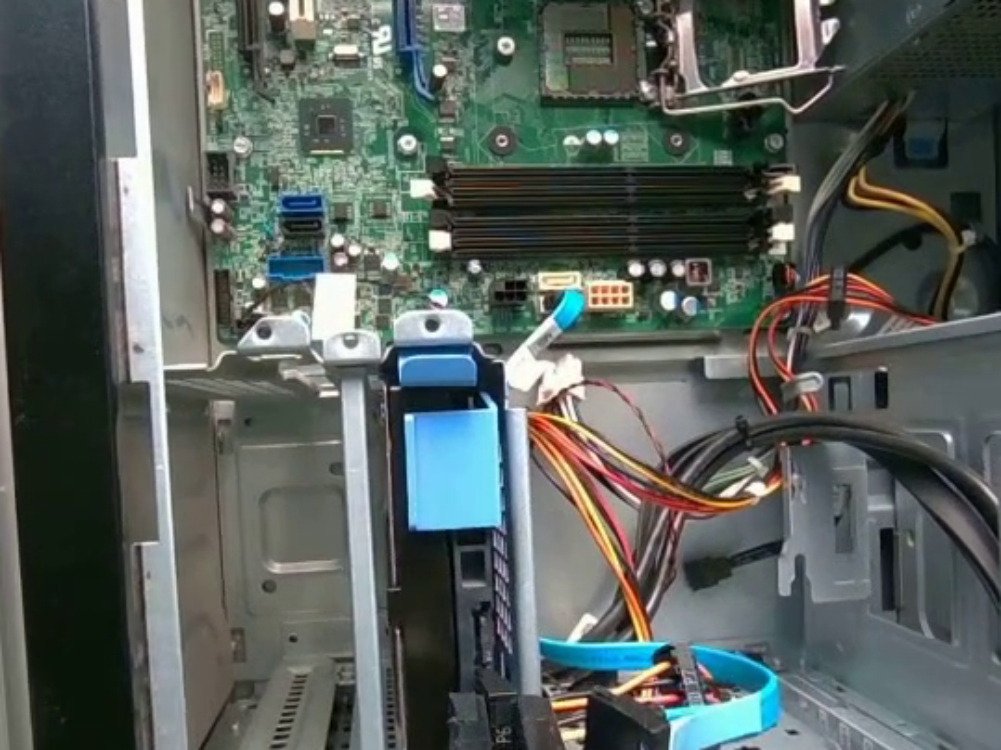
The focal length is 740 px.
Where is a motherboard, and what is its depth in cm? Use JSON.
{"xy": [457, 147], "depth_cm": 29.9}
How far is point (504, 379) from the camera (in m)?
0.173
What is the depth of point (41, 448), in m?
0.137
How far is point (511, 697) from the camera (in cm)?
15.6
